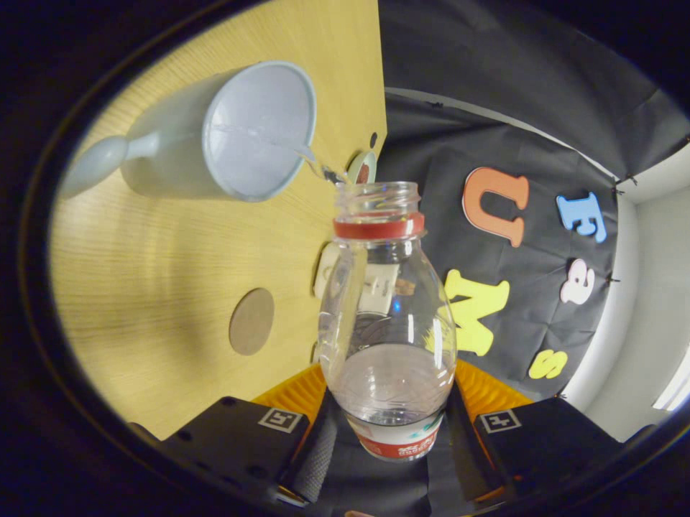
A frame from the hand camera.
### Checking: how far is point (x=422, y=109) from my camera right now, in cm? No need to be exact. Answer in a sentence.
Looking through the camera, point (x=422, y=109) is about 77 centimeters away.

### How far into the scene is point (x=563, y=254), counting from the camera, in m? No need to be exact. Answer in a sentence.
Point (x=563, y=254) has a depth from the camera of 0.73 meters.

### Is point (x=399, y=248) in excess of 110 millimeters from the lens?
No

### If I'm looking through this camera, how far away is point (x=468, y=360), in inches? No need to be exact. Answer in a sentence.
Along the camera's viewing axis, point (x=468, y=360) is 30 inches out.

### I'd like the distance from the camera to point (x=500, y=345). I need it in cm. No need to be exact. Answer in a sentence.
The camera is separated from point (x=500, y=345) by 76 centimeters.

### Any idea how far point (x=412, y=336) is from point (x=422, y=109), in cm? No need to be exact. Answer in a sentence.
distance from point (x=412, y=336) to point (x=422, y=109) is roughly 107 centimeters

